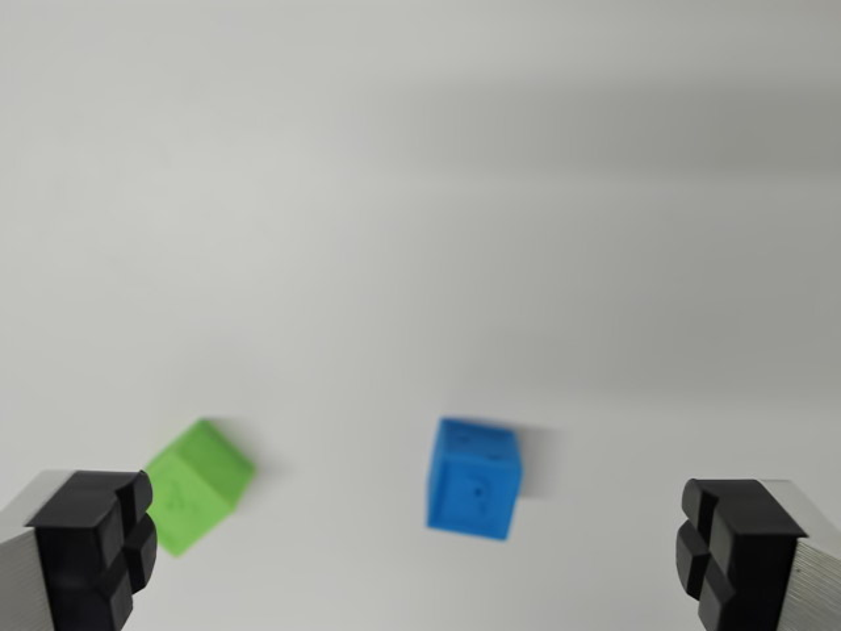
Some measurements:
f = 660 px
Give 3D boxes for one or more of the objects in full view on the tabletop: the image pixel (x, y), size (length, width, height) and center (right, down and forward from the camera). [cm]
- blue block: [475, 477]; [5.6, 5.5, 5.3]; [3.4, 10.5, 44.4] cm
- green block: [200, 479]; [5.9, 5.7, 5.3]; [-15.5, 11.2, 45.4] cm

